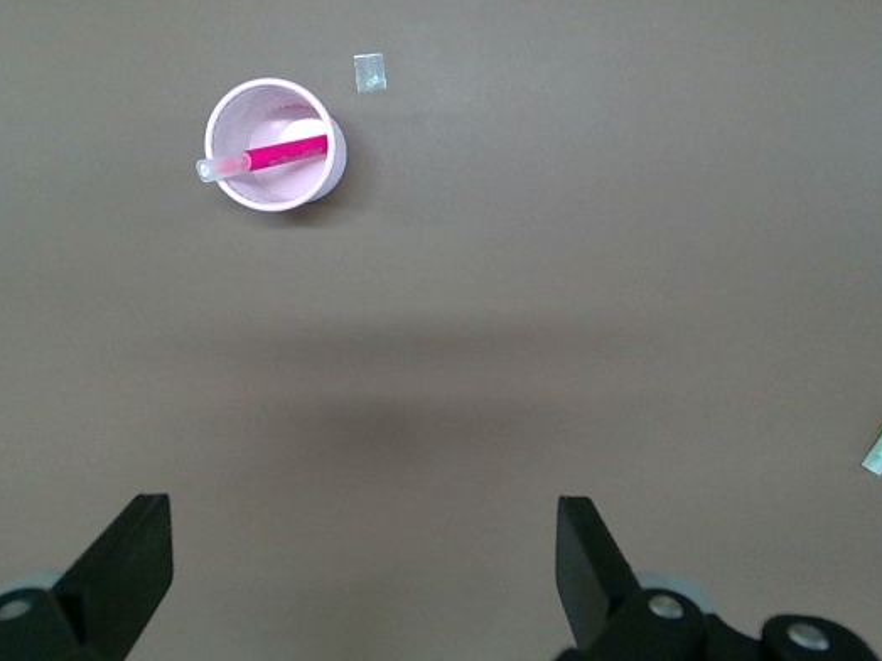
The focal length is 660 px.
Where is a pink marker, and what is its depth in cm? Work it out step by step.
Pixel: (225, 167)
Edge pixels: (197, 173), (328, 145)
Apparent span = sqrt((328 - 197)**2 + (173 - 145)**2) = 134 px
Actual span ~ 9.7 cm
Depth = focal length * actual span / apparent span = 660 * 9.7 / 134 = 47.8 cm
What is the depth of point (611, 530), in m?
0.569
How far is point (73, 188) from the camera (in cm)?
53.7
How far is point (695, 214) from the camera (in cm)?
52.8
